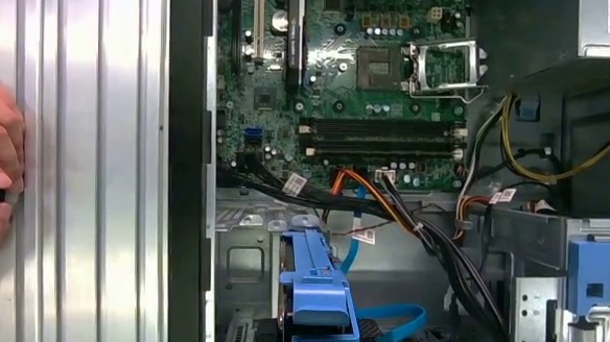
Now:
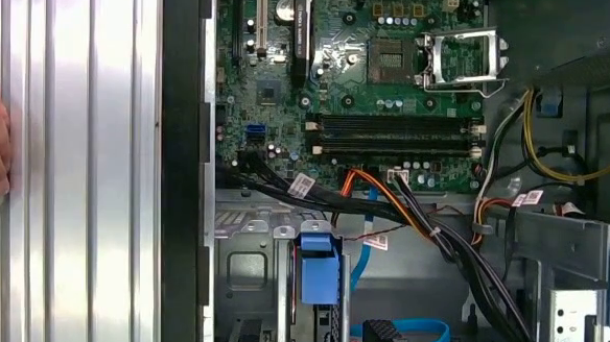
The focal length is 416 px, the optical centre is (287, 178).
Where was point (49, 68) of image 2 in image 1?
[61, 76]
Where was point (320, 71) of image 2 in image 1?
[312, 78]
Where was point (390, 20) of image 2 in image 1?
[378, 30]
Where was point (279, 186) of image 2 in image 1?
[274, 185]
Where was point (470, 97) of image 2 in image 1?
[453, 102]
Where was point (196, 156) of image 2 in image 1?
[199, 158]
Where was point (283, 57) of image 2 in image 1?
[278, 65]
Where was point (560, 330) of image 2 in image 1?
[524, 313]
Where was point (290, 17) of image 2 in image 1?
[285, 28]
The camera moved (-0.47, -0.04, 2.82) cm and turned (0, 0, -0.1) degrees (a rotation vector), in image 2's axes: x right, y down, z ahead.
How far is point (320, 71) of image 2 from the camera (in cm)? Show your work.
Match in image 1: (312, 78)
Lens distortion: small
With the camera's turn undone = (312, 78) rotated by (0, 0, 0.1) degrees = (312, 78)
Shift in x = 312 − 320 = -8 px, too small to triangulate
Estimated depth ≈ 36.4 cm
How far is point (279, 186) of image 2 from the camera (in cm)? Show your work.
Match in image 1: (274, 185)
Lens distortion: small
With the camera's turn undone = (274, 185) rotated by (0, 0, 0.1) degrees = (274, 185)
Shift in x = 274 − 279 = -5 px, too small to triangulate
Estimated depth ≈ 31.0 cm
